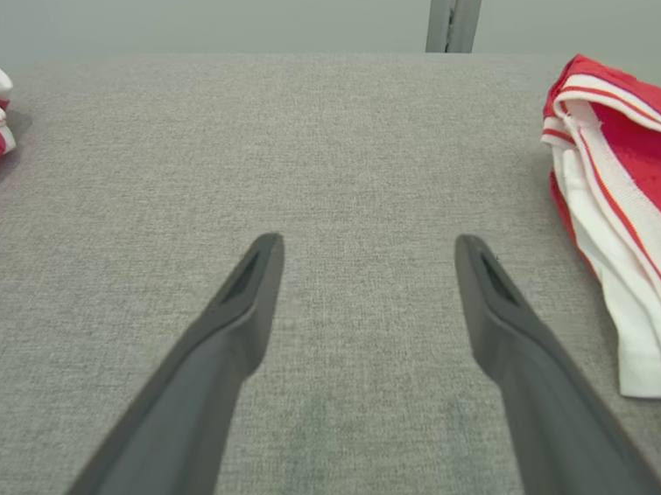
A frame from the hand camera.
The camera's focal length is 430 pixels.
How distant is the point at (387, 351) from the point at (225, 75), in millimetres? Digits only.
259

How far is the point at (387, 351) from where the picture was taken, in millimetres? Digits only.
161

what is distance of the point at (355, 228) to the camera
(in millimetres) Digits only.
201

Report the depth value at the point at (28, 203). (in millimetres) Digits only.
222

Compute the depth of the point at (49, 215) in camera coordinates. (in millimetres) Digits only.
215

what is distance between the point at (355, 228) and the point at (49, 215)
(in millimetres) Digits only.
151

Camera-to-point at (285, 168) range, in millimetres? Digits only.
233

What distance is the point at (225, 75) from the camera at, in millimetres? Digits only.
326

